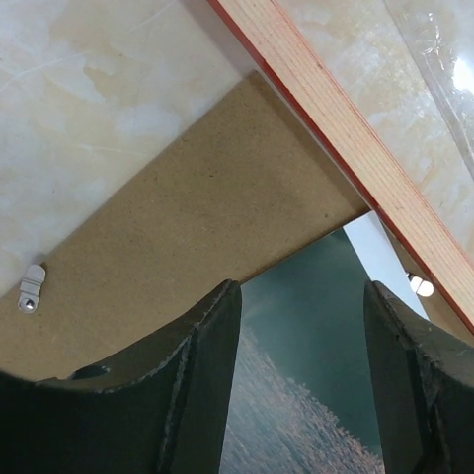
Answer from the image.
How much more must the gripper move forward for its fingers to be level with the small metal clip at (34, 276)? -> For the fingertips to be even with the small metal clip at (34, 276), the arm must advance 2.1 cm.
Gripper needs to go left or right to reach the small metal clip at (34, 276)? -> To line up with the small metal clip at (34, 276), the gripper must shift left.
